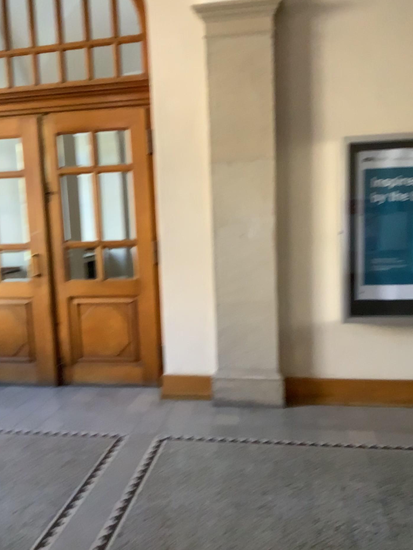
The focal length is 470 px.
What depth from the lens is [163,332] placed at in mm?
4246

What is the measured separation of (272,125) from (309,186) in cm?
59

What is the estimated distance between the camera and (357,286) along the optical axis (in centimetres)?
386

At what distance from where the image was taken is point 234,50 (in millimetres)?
3739

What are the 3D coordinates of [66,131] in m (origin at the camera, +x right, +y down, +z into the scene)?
(-1.31, -1.34, 4.41)

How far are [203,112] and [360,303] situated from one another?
2.02 m

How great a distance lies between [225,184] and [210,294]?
3.12 ft

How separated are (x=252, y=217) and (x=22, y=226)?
227 cm

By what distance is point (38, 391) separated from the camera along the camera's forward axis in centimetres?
458

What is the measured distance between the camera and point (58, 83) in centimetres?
434

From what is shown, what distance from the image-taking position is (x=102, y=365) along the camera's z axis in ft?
15.2

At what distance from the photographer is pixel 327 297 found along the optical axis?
3.91m

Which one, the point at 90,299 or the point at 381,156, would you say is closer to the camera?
the point at 381,156

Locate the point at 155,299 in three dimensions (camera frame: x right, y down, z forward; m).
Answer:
(-0.48, 0.23, 4.45)

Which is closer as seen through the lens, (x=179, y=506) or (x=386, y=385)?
(x=179, y=506)

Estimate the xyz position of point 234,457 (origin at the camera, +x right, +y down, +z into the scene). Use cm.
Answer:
(19, 124, 321)

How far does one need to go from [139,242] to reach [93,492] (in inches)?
88.9

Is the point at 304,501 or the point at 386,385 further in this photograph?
the point at 386,385

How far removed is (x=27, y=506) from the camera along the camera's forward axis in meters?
2.74

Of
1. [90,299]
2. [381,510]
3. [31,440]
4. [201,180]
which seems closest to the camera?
[381,510]

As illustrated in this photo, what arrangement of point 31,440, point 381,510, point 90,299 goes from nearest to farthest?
point 381,510, point 31,440, point 90,299

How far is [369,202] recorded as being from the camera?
376 cm

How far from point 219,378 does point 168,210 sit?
4.97 feet
